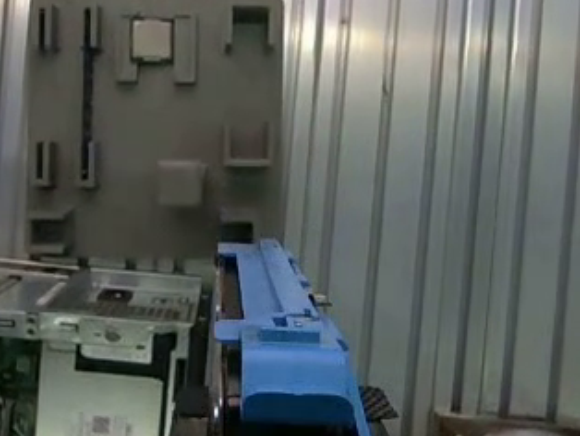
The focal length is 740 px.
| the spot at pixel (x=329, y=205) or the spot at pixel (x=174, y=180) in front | The spot at pixel (x=174, y=180). |
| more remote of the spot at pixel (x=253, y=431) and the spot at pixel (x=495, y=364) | The spot at pixel (x=495, y=364). |
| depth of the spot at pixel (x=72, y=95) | 22.8 in. |
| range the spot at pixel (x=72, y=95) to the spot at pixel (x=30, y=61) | 1.8 in. |
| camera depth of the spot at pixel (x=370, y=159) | 24.1 in. |
